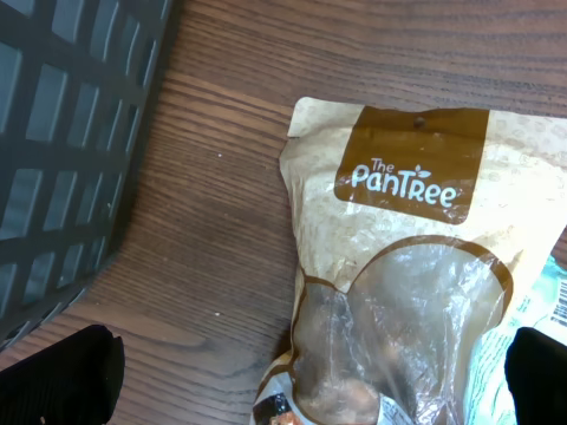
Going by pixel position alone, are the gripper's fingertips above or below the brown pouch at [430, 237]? Below
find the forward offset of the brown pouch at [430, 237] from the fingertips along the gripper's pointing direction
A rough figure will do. About 10 centimeters
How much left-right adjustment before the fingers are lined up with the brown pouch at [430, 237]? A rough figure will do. Right: 7 centimeters
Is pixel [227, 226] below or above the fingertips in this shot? Above
